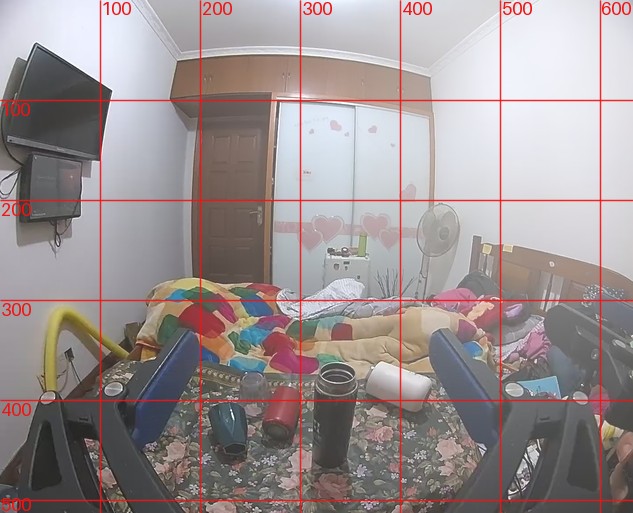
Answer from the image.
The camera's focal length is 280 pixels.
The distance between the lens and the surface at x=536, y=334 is 2.9 feet.
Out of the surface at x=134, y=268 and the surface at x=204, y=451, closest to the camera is the surface at x=204, y=451.
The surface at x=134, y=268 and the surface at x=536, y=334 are 8.2 feet apart.
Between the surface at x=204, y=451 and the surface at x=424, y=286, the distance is 7.5 feet.
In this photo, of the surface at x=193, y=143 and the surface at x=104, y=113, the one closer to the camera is the surface at x=104, y=113.
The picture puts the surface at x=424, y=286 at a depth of 7.6 feet.
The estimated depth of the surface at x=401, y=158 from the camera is 7.7 feet.
